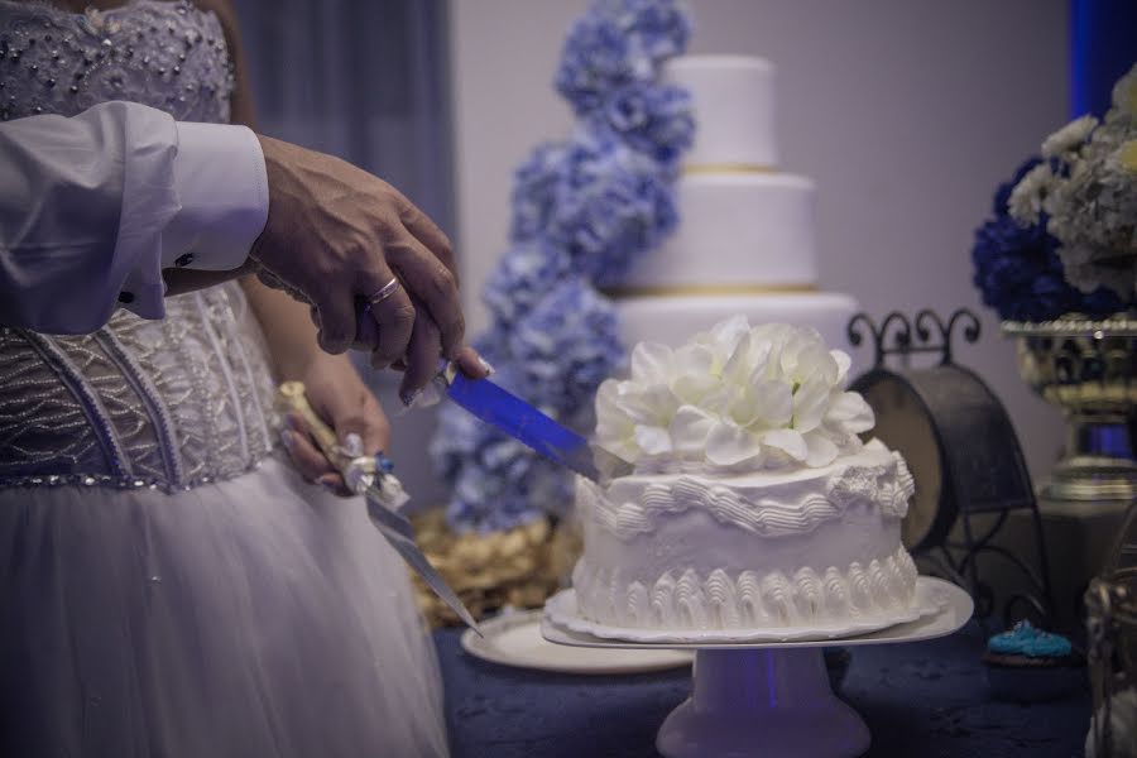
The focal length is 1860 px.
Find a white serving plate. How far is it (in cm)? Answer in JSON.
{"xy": [557, 658], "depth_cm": 140.5}
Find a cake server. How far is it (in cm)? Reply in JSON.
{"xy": [375, 495], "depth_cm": 120.9}
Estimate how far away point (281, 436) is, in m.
1.27
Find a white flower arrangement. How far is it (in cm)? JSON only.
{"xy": [733, 402], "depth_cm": 114.5}
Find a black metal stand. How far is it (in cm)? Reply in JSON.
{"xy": [964, 457], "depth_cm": 143.8}
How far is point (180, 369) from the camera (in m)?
1.18
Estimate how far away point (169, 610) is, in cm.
113.1
